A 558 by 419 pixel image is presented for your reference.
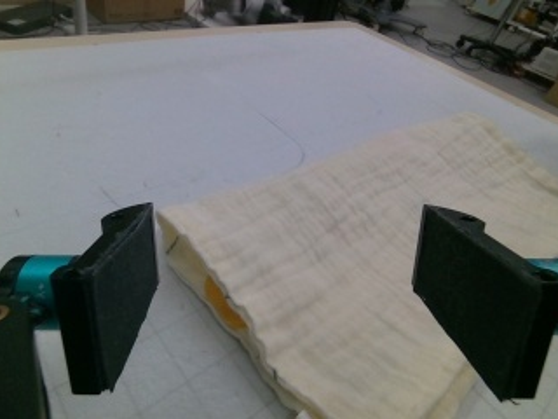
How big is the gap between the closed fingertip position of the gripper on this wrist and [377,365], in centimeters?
8.9

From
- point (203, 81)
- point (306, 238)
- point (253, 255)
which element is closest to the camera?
point (253, 255)

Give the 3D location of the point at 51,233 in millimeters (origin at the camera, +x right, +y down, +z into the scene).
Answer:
(-109, 11, 173)

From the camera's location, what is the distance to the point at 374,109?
1.203 ft

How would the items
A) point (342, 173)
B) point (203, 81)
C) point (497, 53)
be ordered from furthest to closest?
point (497, 53) → point (203, 81) → point (342, 173)

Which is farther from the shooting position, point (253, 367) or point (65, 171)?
point (65, 171)

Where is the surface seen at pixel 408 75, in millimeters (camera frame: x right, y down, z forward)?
(155, -160, 466)

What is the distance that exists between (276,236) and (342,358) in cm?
6.4

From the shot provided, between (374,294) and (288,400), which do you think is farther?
(374,294)

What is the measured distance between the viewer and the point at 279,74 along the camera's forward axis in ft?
1.250

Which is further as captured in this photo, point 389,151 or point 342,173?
point 389,151

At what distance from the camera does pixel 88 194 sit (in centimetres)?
19.8

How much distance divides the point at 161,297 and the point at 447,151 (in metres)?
0.247

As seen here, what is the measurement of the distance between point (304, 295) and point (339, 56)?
1.194ft

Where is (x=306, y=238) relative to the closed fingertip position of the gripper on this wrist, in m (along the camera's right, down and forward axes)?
(0.013, 0.008, 0.089)

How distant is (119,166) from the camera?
0.220 meters

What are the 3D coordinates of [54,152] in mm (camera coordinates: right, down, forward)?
(-134, -34, 215)

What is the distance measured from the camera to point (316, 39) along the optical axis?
0.494m

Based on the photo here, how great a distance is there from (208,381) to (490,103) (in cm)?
45.6

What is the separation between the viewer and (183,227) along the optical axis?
0.544ft

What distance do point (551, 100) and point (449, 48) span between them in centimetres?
91.5

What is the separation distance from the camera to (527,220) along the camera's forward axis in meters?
0.279

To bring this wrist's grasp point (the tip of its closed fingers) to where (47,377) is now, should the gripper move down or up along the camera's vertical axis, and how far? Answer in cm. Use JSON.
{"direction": "down", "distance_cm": 5.1}

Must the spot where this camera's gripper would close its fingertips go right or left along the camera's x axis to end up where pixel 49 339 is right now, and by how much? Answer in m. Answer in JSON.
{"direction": "left", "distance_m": 0.083}

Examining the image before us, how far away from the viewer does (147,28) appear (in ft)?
6.930

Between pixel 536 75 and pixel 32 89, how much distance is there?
352.7 cm

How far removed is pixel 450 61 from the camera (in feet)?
9.476
